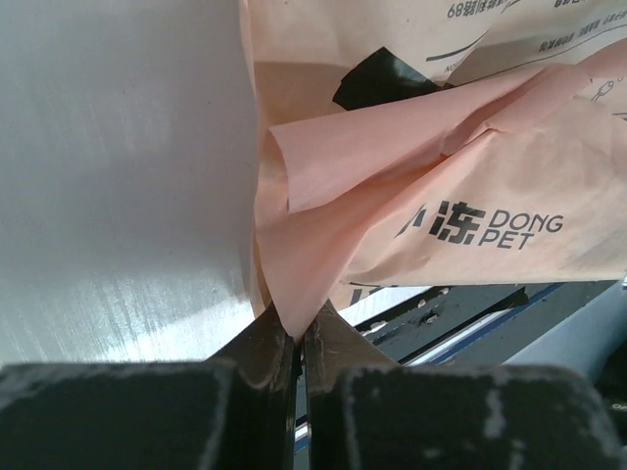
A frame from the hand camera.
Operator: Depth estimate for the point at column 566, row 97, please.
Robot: About 5.4 inches.
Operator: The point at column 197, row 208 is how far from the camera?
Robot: About 4.9 inches.
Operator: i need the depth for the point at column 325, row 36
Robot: About 4.4 inches.
